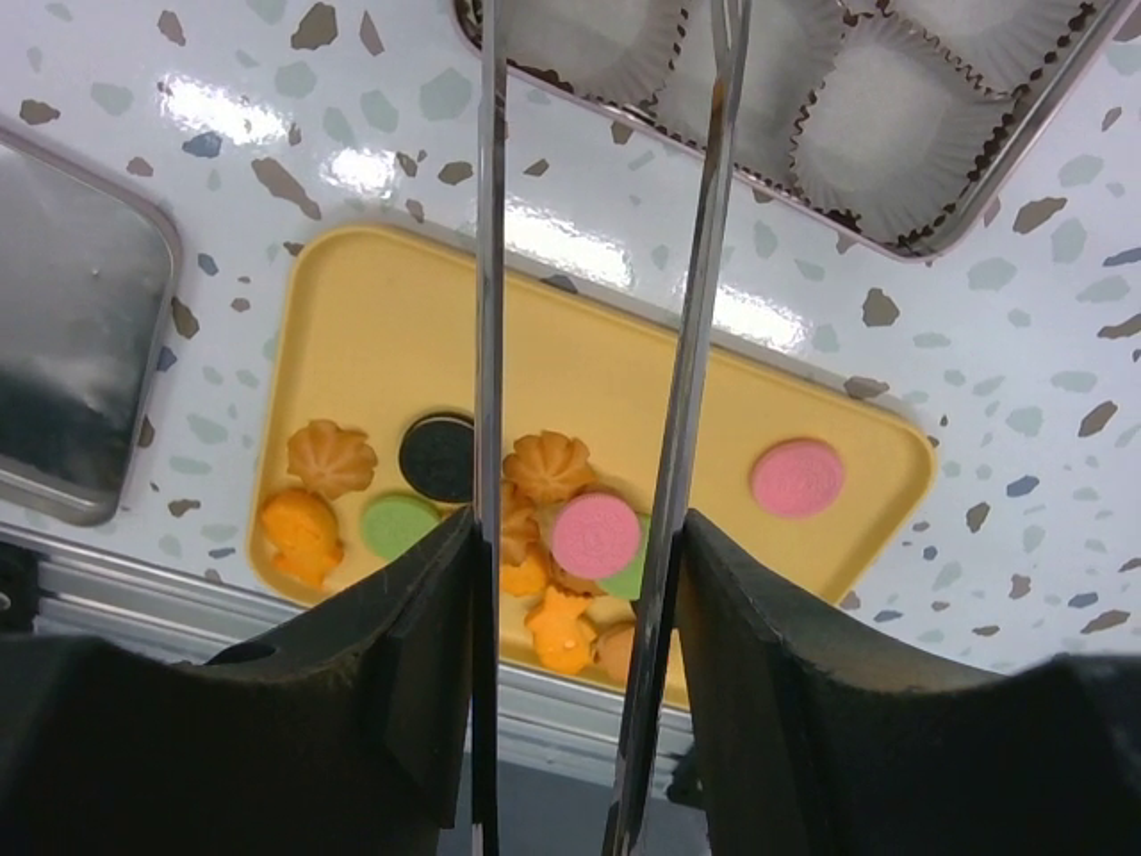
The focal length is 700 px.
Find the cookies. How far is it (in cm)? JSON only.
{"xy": [592, 537], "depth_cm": 34.3}
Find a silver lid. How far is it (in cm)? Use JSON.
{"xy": [73, 337], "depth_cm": 31.4}
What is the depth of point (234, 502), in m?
0.365
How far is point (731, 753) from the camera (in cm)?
9.1
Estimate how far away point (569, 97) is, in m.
0.222
